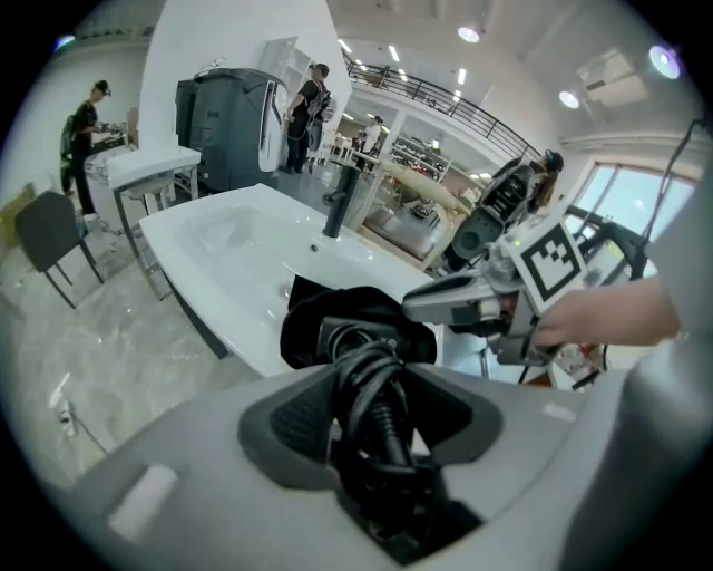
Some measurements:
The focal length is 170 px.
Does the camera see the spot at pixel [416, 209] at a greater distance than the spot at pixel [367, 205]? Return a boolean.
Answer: true
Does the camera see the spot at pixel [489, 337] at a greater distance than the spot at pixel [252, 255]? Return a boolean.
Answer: false
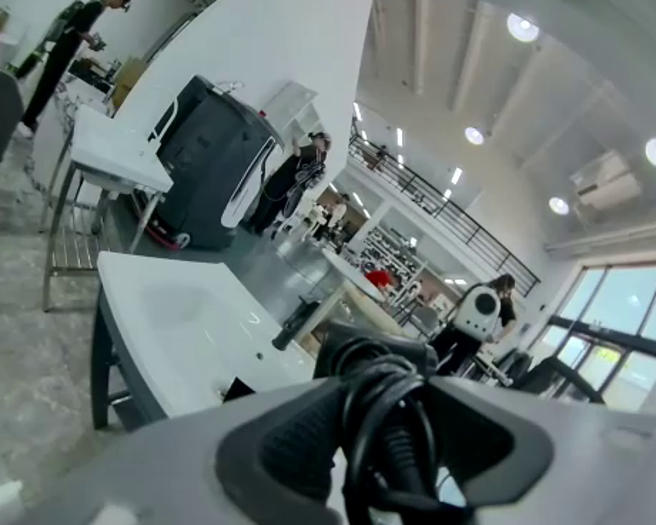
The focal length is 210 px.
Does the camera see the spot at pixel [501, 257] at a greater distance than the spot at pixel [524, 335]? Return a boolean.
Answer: true
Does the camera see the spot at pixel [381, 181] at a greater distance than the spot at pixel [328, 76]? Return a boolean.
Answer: true
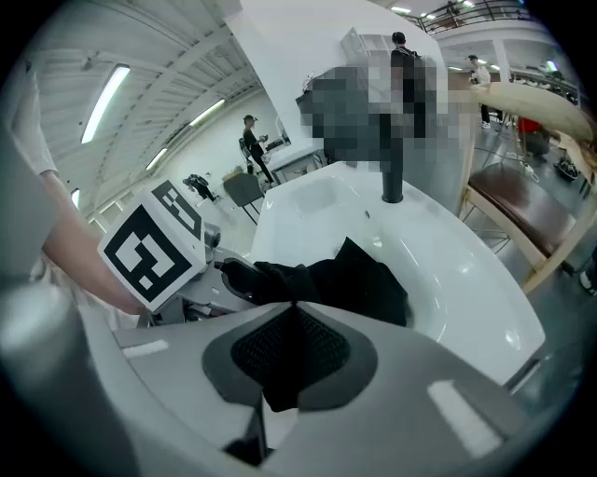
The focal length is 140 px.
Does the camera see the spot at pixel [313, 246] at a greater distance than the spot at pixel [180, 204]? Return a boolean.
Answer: true
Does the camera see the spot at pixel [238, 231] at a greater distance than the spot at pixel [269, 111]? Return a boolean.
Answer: false
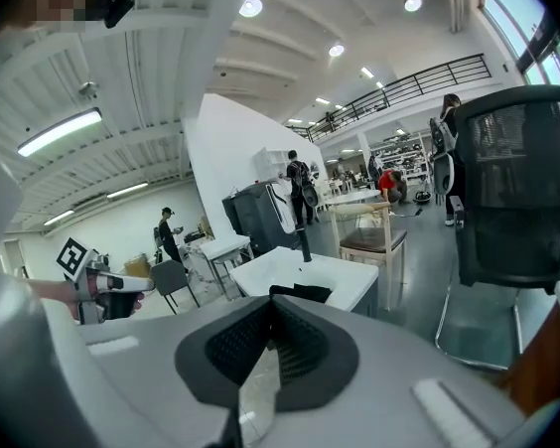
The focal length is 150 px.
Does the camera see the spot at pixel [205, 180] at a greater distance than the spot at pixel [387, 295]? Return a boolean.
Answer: true
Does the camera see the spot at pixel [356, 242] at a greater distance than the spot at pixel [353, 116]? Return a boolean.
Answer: false
